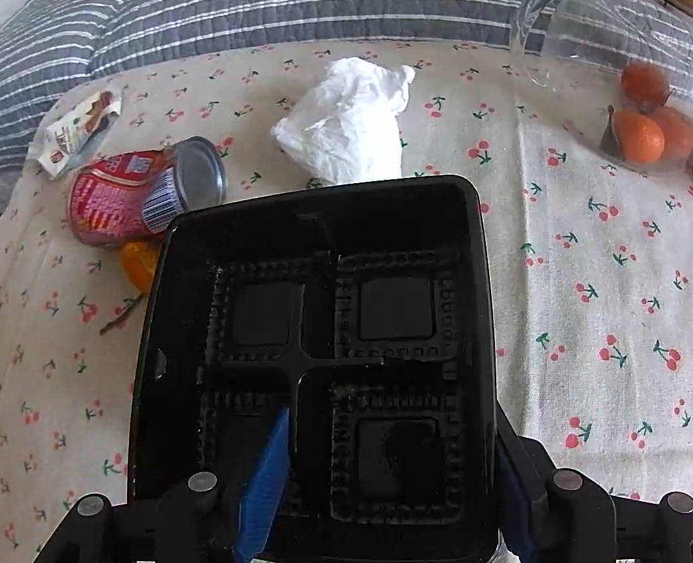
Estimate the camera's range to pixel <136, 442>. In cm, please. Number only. 10.6
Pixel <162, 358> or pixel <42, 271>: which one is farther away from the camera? pixel <42, 271>
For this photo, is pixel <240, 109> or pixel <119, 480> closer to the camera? pixel <119, 480>
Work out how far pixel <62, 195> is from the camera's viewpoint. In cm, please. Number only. 24.4
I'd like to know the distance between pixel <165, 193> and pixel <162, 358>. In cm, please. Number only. 8.4
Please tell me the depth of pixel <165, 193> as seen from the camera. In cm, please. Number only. 17.1
